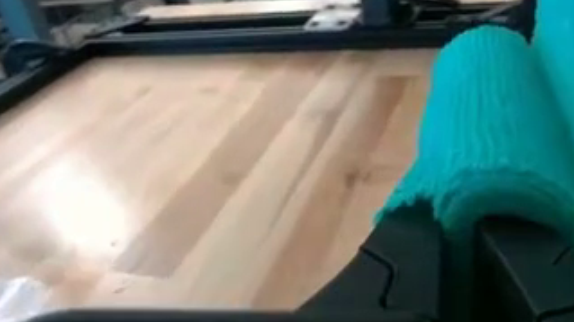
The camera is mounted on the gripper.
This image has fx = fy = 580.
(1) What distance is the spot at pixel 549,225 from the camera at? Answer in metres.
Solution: Approximately 0.08 m.
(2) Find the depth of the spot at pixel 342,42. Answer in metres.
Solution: About 0.60 m.
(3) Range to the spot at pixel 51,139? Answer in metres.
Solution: 0.56 m, roughly.
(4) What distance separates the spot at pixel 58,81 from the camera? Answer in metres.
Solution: It's about 0.69 m away.
